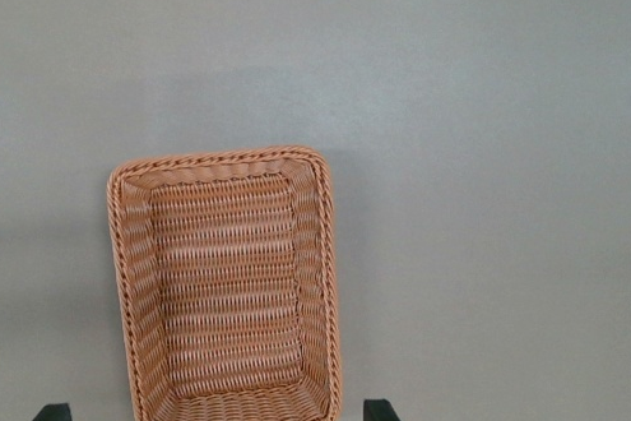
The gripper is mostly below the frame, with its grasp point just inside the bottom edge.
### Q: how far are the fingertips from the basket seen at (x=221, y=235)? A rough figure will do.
44 centimeters.

